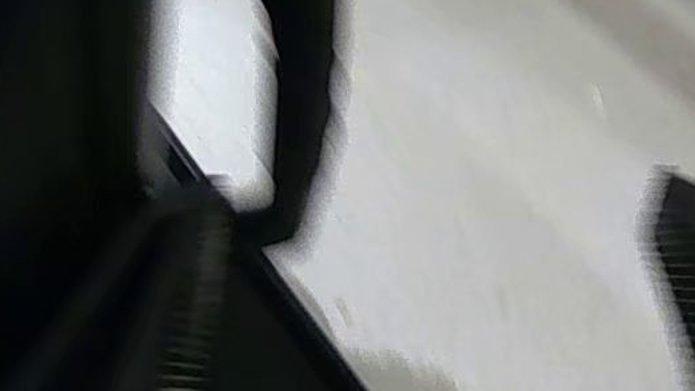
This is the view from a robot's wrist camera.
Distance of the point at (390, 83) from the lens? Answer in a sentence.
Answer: It's 51.5 centimetres away.
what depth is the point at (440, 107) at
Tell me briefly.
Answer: Estimated at 50.8 centimetres.
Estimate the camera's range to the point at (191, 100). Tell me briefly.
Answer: Estimated at 44.7 centimetres.
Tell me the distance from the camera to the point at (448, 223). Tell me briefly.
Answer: Roughly 43.4 centimetres.
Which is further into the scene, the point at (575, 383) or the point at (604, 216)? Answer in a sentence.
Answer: It's the point at (604, 216).
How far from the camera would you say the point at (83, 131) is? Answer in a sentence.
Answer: It's about 22.7 centimetres away.
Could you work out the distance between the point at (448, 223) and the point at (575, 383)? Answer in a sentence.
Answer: It's about 10.4 centimetres.
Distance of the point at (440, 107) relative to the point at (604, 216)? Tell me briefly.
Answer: Close to 11.4 centimetres.
